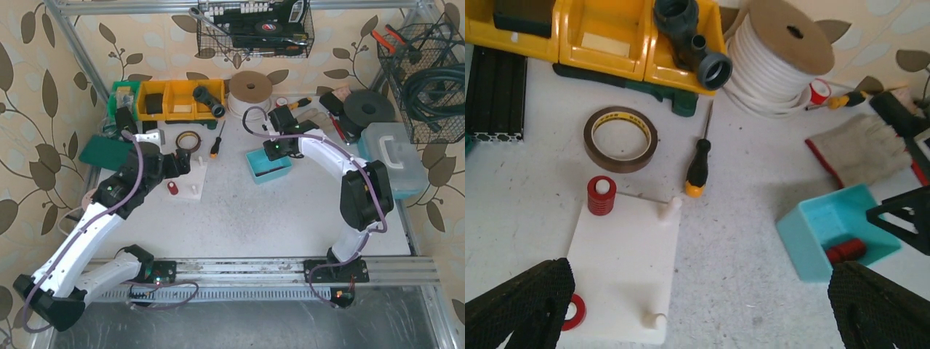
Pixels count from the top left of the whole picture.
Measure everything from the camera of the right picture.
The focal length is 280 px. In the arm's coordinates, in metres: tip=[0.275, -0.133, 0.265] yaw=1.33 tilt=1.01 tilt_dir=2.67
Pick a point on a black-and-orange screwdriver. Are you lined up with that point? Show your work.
Black-and-orange screwdriver: at (698, 163)
Going straight down, the gripper lands at: (625, 319)
Offset right in the image ≈ 0.073 m
Offset up in the image ≈ 0.200 m
Image right, in the arm's axes = (cos(yaw), sin(yaw)) = (cos(1.33), sin(1.33)) = (0.238, 0.971)
Image up, in the arm's axes = (-sin(yaw), cos(yaw)) = (-0.971, 0.238)
Move = offset right × image right + offset up × image up = 0.073 × (0.238, 0.971) + 0.200 × (-0.971, 0.238) = (-0.177, 0.118) m
Goal = tip + move = (0.275, -0.133) + (-0.177, 0.118) = (0.098, -0.015) m
Length of the move = √((-0.177)² + 0.118²) = 0.213 m
Lined up (within 0.02 m)? 0.213 ≥ 0.02, so no
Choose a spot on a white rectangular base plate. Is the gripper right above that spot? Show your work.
White rectangular base plate: at (621, 269)
Going straight down, the gripper lands at: (625, 319)
Offset right in the image ≈ -0.011 m
Offset up in the image ≈ 0.051 m
Image right, in the arm's axes = (cos(yaw), sin(yaw)) = (cos(1.33), sin(1.33)) = (0.238, 0.971)
Image up, in the arm's axes = (-sin(yaw), cos(yaw)) = (-0.971, 0.238)
Move = offset right × image right + offset up × image up = -0.011 × (0.238, 0.971) + 0.051 × (-0.971, 0.238) = (-0.052, 0.001) m
Goal = tip + move = (0.275, -0.133) + (-0.052, 0.001) = (0.223, -0.132) m
Length of the move = √((-0.052)² + 0.001²) = 0.052 m
Lined up (within 0.02 m)? 0.052 ≥ 0.02, so no
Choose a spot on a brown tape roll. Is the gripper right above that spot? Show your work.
Brown tape roll: at (621, 164)
Going straight down, the gripper lands at: (625, 319)
Offset right in the image ≈ -0.030 m
Offset up in the image ≈ 0.181 m
Image right, in the arm's axes = (cos(yaw), sin(yaw)) = (cos(1.33), sin(1.33)) = (0.238, 0.971)
Image up, in the arm's axes = (-sin(yaw), cos(yaw)) = (-0.971, 0.238)
Move = offset right × image right + offset up × image up = -0.030 × (0.238, 0.971) + 0.181 × (-0.971, 0.238) = (-0.183, 0.014) m
Goal = tip + move = (0.275, -0.133) + (-0.183, 0.014) = (0.092, -0.119) m
Length of the move = √((-0.183)² + 0.014²) = 0.184 m
Lined up (within 0.02 m)? 0.184 ≥ 0.02, so no
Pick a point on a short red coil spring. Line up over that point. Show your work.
Short red coil spring: at (601, 195)
Going straight down, the gripper lands at: (625, 319)
Offset right in the image ≈ -0.046 m
Offset up in the image ≈ 0.114 m
Image right, in the arm's axes = (cos(yaw), sin(yaw)) = (cos(1.33), sin(1.33)) = (0.238, 0.971)
Image up, in the arm's axes = (-sin(yaw), cos(yaw)) = (-0.971, 0.238)
Move = offset right × image right + offset up × image up = -0.046 × (0.238, 0.971) + 0.114 × (-0.971, 0.238) = (-0.122, -0.018) m
Goal = tip + move = (0.275, -0.133) + (-0.122, -0.018) = (0.153, -0.151) m
Length of the move = √((-0.122)² + (-0.018)²) = 0.123 m
Lined up before the move (within 0.02 m)? 0.123 ≥ 0.02, so no
